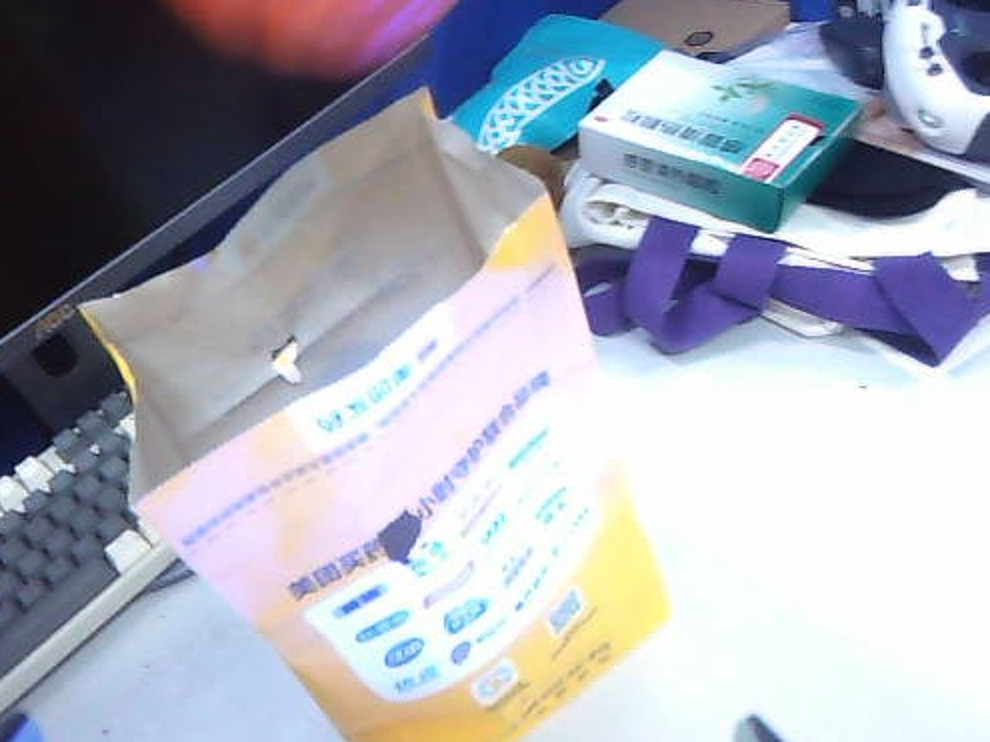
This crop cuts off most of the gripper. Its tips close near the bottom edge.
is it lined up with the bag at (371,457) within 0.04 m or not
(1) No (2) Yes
1
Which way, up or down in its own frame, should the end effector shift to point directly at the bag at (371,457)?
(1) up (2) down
2
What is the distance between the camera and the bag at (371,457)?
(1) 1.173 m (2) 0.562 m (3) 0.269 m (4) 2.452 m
3
